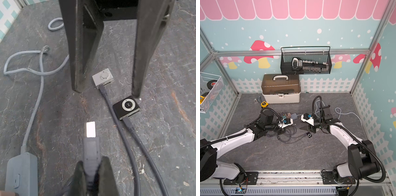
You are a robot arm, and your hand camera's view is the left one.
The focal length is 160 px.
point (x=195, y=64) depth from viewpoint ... 29.8 cm
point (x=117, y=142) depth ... 27.0 cm
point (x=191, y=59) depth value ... 30.5 cm
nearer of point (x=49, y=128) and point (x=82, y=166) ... point (x=82, y=166)
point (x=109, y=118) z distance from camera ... 29.3 cm
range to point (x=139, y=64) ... 10.0 cm
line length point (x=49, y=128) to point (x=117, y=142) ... 13.8 cm
